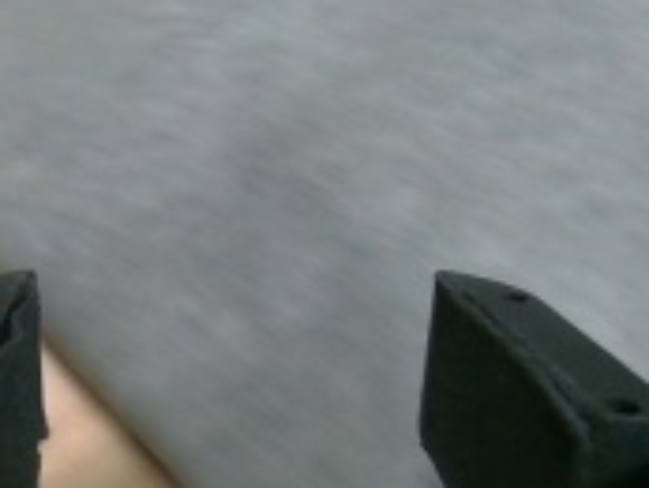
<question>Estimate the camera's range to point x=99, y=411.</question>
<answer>125 millimeters</answer>
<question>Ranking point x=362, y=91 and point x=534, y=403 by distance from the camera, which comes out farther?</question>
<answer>point x=362, y=91</answer>
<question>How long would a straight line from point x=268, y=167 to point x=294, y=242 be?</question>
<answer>16 millimeters</answer>
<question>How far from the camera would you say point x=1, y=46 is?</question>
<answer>155 millimeters</answer>
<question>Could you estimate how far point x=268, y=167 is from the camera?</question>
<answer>148 millimeters</answer>
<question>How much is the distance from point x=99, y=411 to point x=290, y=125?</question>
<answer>64 millimeters</answer>
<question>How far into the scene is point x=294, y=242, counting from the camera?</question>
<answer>140 millimeters</answer>
